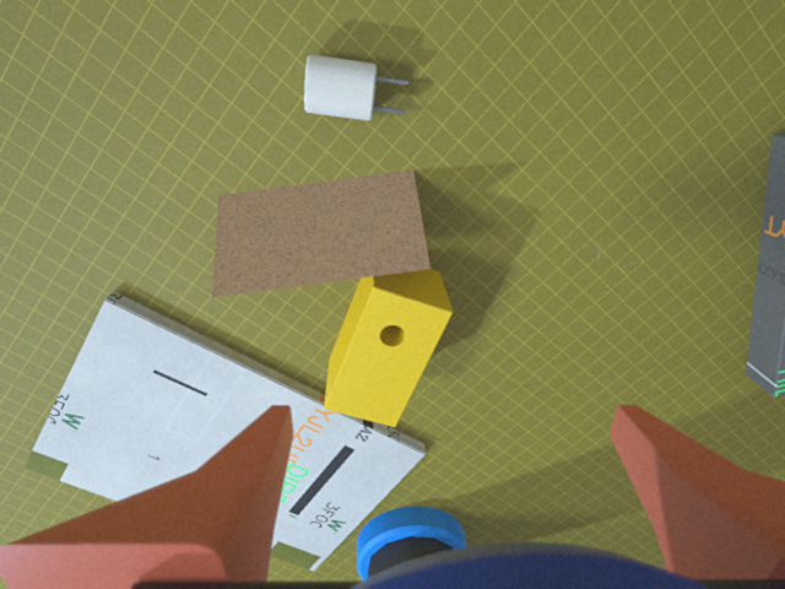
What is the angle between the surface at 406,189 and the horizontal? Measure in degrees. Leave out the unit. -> 54
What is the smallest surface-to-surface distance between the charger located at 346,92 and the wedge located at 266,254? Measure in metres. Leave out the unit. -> 0.030
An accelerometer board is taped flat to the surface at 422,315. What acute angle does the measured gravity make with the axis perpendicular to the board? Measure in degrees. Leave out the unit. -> 0
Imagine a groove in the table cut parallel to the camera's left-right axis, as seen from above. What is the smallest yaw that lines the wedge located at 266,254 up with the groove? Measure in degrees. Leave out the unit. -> 7
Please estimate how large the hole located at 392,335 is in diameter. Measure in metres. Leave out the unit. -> 0.013
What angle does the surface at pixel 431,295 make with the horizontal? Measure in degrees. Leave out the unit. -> 90
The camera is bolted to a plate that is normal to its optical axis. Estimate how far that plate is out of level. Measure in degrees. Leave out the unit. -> 28
